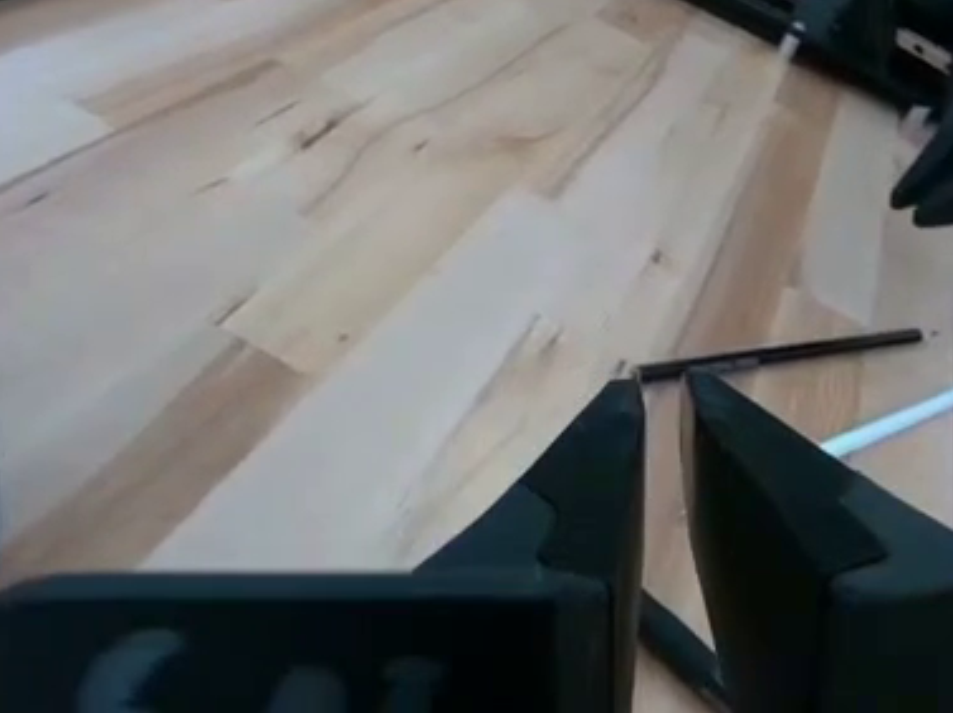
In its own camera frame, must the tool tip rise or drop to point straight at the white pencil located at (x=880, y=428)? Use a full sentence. For the fingers to point right at the white pencil located at (x=880, y=428), the wrist-cam view says move down.
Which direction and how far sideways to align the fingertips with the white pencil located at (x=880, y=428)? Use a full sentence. Measured left/right from the fingertips, the white pencil located at (x=880, y=428) sits 10.9 centimeters right.
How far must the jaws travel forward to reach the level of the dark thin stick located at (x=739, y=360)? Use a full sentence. The remaining forward travel before the fingers are even with the dark thin stick located at (x=739, y=360) is 20.1 centimeters.
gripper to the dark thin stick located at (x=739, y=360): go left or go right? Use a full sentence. Measured against the claw, the dark thin stick located at (x=739, y=360) lies right.
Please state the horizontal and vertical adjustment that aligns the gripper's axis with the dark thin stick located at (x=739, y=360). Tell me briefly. Go 5.2 centimeters right and 9.2 centimeters down.
